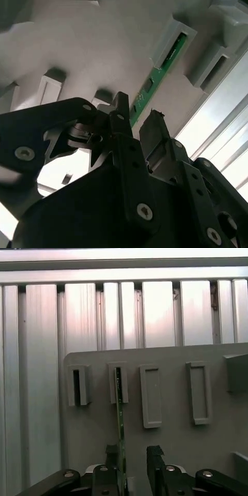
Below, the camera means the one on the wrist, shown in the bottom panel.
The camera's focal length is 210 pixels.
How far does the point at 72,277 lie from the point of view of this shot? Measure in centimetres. 20.8
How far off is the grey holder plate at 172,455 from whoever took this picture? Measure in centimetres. 19.7
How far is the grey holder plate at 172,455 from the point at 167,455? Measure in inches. 0.2
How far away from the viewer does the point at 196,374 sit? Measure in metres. 0.193
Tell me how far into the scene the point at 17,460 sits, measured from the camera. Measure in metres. 0.198
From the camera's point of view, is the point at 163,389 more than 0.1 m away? Yes
